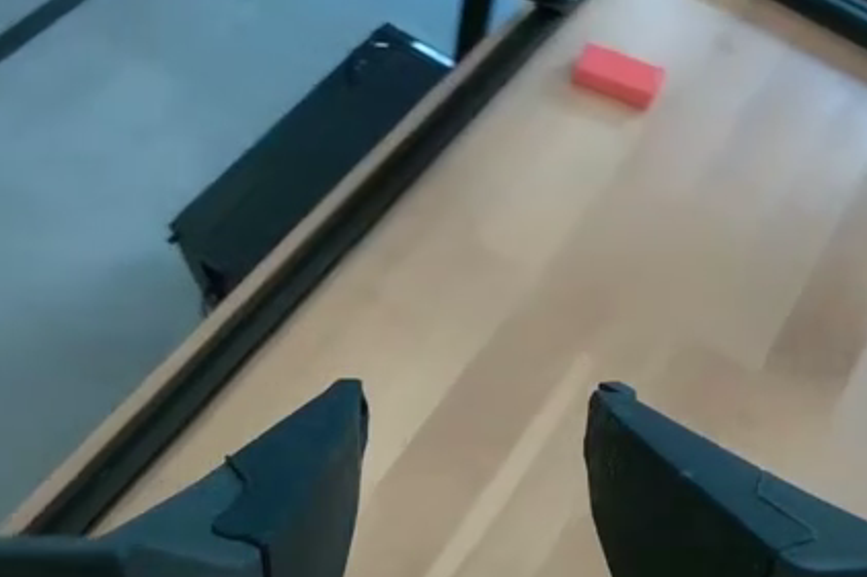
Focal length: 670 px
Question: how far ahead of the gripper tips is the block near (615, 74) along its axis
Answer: Around 410 mm.

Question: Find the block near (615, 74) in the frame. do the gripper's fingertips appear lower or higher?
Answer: Lower.

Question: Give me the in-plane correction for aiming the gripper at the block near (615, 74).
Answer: Right: 135 mm, then up: 44 mm.

